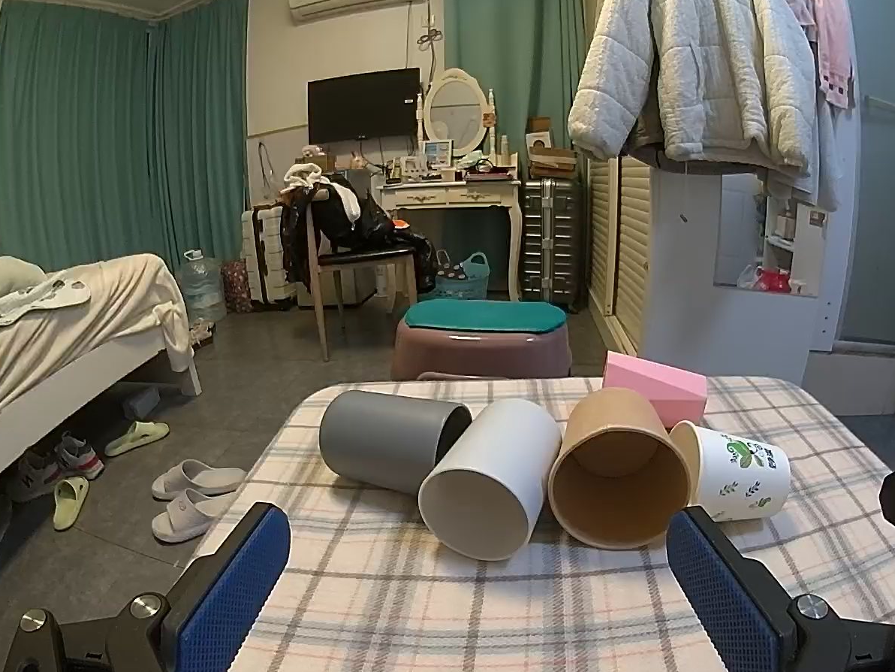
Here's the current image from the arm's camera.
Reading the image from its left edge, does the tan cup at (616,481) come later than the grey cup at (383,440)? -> Yes
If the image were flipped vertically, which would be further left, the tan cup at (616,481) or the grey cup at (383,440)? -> The grey cup
